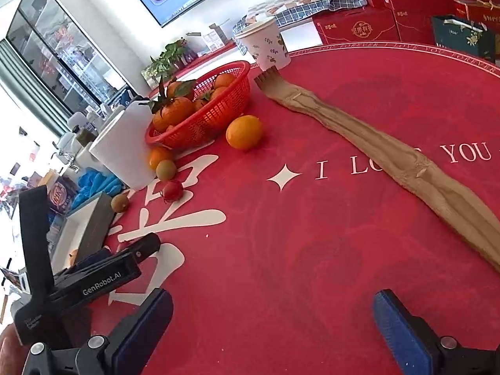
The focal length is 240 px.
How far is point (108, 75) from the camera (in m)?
1.48
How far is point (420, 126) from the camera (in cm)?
15.8
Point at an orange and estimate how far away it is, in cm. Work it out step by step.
Pixel: (244, 132)
Edges: (227, 141), (261, 124)
Apparent size = sqrt((261 - 227)^2 + (141 - 124)^2) = 38 px
Real size ≈ 3.6 cm
Distance = focal length * real size / apparent size = 240 * 3.6 / 38 = 22.7 cm
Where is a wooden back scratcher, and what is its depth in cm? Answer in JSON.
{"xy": [465, 215], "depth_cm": 10.3}
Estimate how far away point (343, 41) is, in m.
0.97
